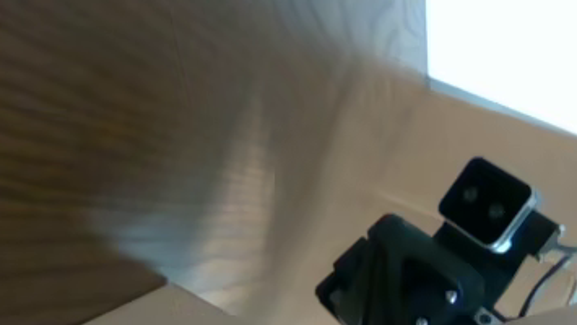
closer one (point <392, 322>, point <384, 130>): point <392, 322>
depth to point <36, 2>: 0.131m
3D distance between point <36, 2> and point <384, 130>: 0.640m
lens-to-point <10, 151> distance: 0.143m
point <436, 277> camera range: 0.248m
